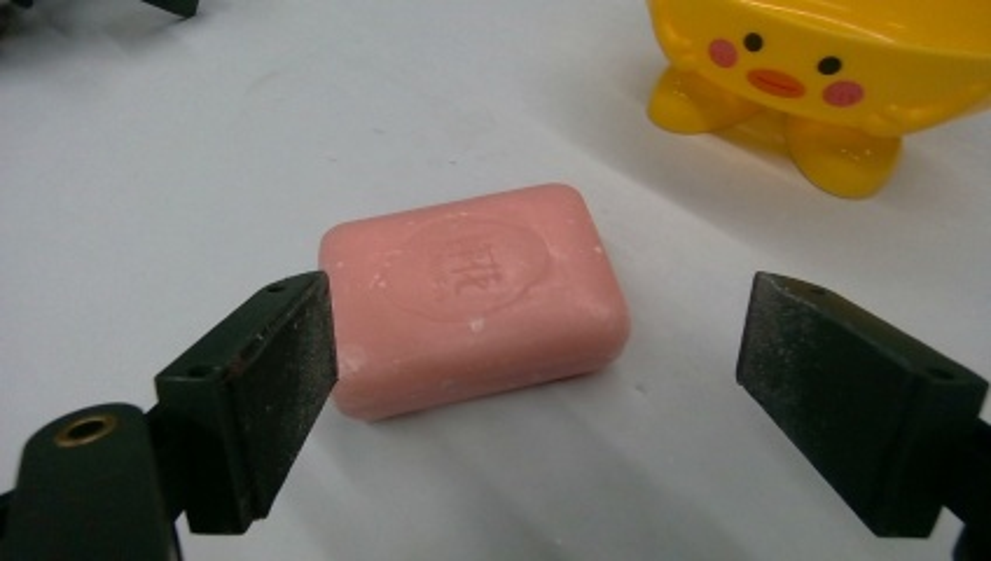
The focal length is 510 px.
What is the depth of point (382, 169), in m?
0.195
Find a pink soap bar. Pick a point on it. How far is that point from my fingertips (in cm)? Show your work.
Where the fingertips would meet: pixel (534, 309), depth ~ 11.2 cm
Pink soap bar: pixel (480, 305), depth ~ 12.5 cm
Forward = object depth - fingertip depth = 12.5 - 11.2 = 1.3 cm
Right of the fingertips ~ -1.2 cm
Down from the fingertips ~ 0.0 cm
Distance = sqrt(forward**2 + right**2 + down**2) = sqrt(1.3**2 + (-1.2)**2 + 0.0**2) = 1.8 cm
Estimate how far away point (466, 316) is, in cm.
12.4
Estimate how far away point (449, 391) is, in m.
0.126
